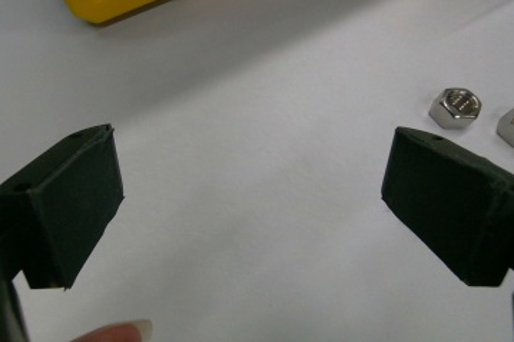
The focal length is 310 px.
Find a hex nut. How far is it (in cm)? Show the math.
Pixel: (454, 109)
Endpoints: (440, 124), (471, 93)
Apparent size = √((471 − 440)² + (124 − 93)²) = 44 px
True size ≈ 2.4 cm
Distance from the camera = focal length × true size / apparent size = 310 × 2.4 / 44 = 16.9 cm
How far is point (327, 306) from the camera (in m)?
0.14
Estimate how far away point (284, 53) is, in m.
0.21
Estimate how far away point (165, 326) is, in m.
0.14
